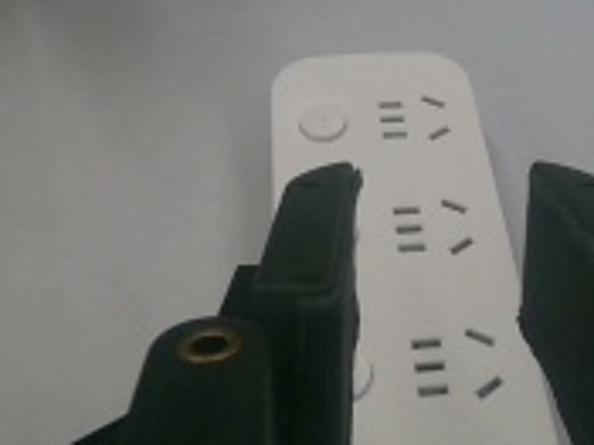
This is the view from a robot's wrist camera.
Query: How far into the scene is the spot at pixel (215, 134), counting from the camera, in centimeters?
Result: ~27.9 centimeters.
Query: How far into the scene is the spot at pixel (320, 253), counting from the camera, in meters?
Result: ~0.080 meters.
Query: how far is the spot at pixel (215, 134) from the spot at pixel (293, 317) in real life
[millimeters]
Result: ~213 millimeters.
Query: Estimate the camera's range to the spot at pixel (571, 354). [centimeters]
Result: ~8.0 centimeters.
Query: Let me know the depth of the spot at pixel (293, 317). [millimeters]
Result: ~73 millimeters.
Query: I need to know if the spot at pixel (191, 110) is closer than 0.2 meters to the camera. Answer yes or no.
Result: No.
